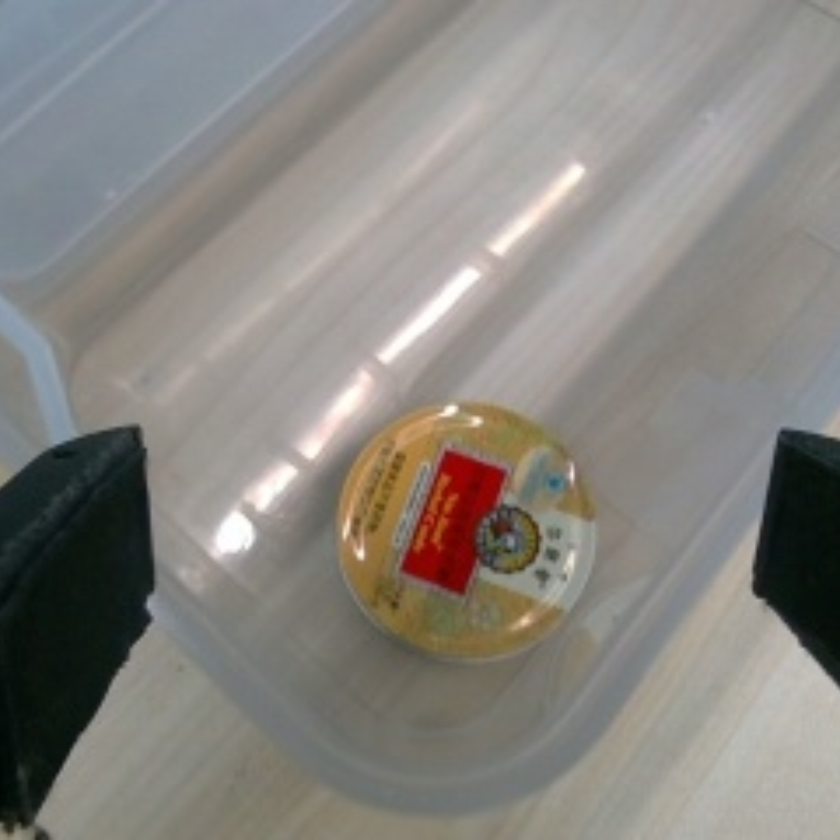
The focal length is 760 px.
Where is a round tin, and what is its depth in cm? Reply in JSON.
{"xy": [467, 505], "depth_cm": 20.7}
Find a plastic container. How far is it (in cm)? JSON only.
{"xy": [236, 222], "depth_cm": 27.1}
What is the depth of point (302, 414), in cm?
24.5
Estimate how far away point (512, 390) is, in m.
0.246
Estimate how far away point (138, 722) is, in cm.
21.5
